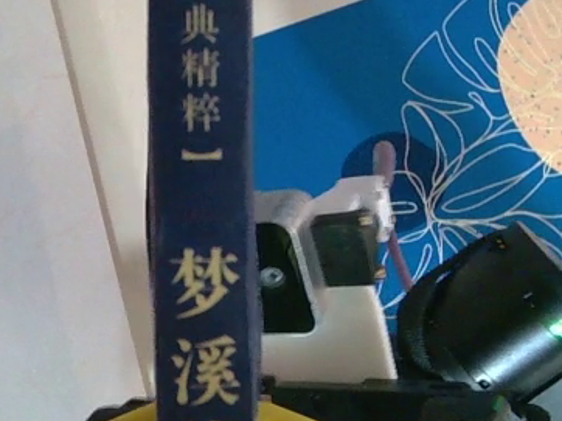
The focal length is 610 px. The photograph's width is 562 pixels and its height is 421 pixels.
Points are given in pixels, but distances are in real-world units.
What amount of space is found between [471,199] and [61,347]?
440 millimetres

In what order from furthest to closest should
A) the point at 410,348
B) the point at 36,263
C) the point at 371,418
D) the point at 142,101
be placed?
the point at 142,101 > the point at 36,263 > the point at 410,348 > the point at 371,418

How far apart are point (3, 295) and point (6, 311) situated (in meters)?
0.01

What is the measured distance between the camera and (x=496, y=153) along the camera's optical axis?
668 millimetres

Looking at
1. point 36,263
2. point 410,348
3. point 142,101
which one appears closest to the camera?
point 410,348

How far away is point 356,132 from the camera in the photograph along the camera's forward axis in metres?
0.69

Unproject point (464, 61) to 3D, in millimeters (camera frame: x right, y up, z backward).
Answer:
(192, 158, -672)

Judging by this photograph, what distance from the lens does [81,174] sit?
0.64m

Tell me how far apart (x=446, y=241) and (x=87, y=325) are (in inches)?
15.03

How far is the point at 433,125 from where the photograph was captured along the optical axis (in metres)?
0.68

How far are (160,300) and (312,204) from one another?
0.462 ft

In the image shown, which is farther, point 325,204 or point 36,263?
point 36,263

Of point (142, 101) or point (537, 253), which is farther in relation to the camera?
point (142, 101)

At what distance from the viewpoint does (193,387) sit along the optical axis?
0.172 ft

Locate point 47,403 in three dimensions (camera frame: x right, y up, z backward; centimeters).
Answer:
(-18.8, -15.6, -47.3)

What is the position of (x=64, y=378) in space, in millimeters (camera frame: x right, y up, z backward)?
(-186, -145, -507)

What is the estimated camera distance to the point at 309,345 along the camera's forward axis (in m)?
0.20

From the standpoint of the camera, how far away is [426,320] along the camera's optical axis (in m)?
0.26

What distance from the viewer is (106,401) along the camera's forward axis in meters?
0.56

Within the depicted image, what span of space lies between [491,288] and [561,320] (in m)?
0.03

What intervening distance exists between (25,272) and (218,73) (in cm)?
48.7

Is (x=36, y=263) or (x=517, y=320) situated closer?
(x=517, y=320)

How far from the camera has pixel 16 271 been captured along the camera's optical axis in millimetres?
478
